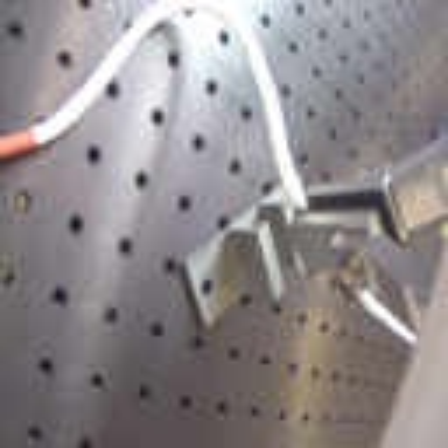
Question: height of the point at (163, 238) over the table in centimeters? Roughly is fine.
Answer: 0 centimetres

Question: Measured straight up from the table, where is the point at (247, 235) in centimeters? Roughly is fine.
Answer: 2 centimetres

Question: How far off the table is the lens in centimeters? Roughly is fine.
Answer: 16 centimetres

